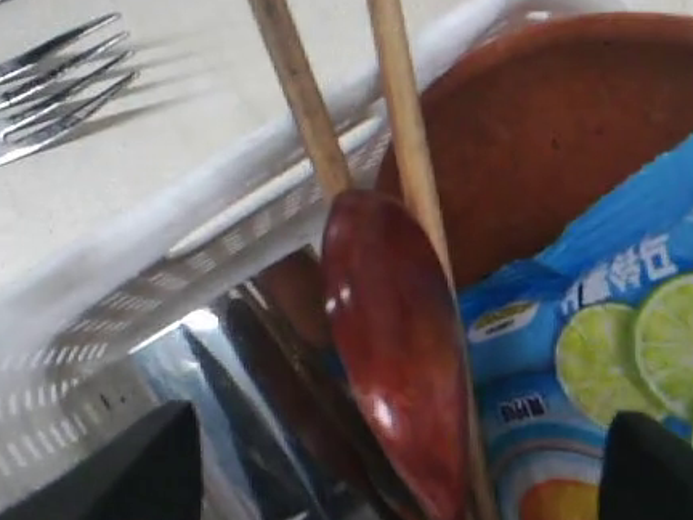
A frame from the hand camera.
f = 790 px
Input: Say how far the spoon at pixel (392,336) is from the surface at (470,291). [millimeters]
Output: 56 mm
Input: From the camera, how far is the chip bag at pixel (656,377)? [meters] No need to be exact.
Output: 0.14 m
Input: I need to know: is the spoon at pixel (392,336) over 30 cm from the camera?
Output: No
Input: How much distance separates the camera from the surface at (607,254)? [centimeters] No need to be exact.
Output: 15 cm
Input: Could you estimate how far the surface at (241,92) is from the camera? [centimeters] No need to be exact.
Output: 23 cm
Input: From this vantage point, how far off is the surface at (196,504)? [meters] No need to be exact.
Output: 0.11 m
